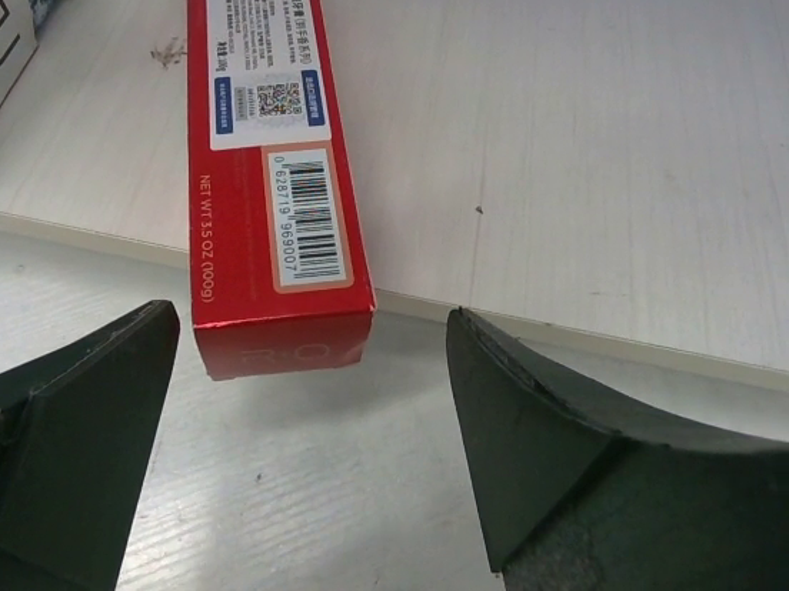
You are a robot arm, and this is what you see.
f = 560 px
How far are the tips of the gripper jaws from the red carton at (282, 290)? 0.5 in
